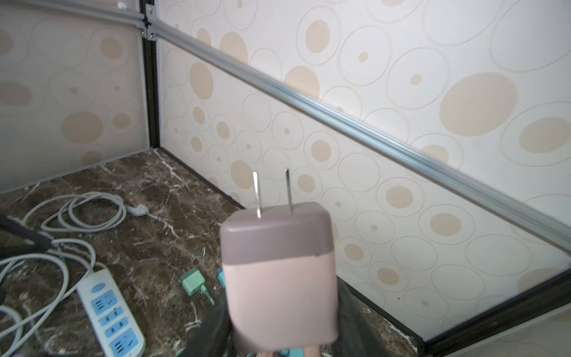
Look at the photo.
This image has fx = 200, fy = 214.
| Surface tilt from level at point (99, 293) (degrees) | 2° |
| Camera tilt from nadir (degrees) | 56° |
